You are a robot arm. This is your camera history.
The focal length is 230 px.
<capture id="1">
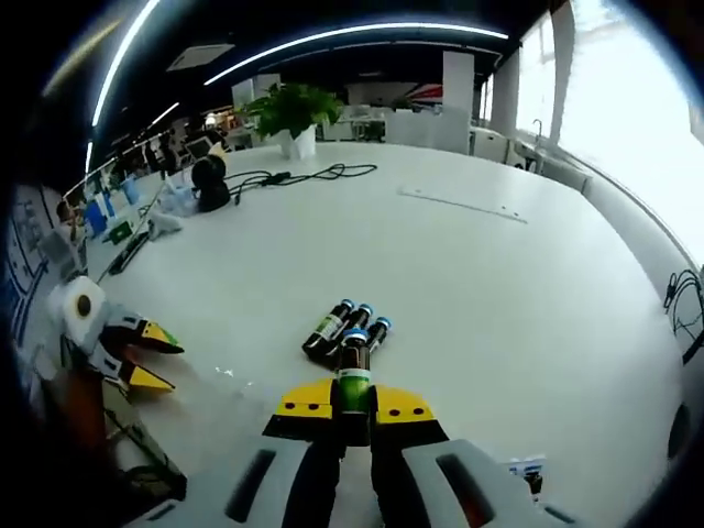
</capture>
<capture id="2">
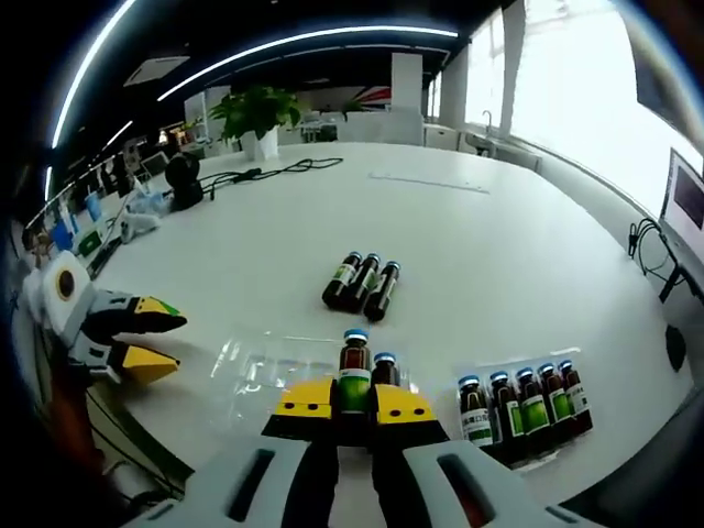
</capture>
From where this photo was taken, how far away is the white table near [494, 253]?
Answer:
About 27.7 centimeters.
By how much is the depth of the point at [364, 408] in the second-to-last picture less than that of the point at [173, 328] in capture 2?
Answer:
5.2 centimeters.
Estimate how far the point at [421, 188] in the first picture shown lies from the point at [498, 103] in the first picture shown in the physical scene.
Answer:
About 480.1 centimeters.
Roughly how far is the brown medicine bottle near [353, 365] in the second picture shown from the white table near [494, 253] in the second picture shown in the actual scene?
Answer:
About 25.8 centimeters.
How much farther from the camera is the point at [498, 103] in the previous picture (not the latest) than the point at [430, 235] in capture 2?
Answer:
282.0 centimeters.
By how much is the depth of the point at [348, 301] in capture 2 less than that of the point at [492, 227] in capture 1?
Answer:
17.5 centimeters.
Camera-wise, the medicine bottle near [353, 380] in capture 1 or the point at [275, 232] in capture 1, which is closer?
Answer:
The medicine bottle near [353, 380] in capture 1.
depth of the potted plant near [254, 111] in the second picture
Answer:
About 60.0 centimeters.
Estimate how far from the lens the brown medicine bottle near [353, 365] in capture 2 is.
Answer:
About 10.6 centimeters.
